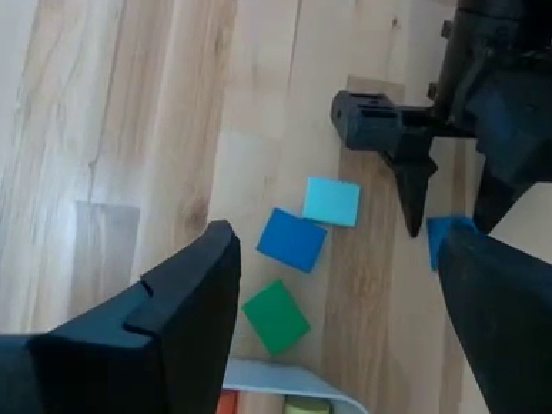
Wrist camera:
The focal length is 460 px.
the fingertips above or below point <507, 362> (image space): above
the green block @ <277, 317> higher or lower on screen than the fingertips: lower
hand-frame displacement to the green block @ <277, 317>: 2.2 centimetres to the left, 13.4 centimetres down, 14.4 centimetres forward
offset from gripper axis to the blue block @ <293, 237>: 1.2 centimetres to the left, 9.1 centimetres down
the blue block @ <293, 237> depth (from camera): 30.0 centimetres
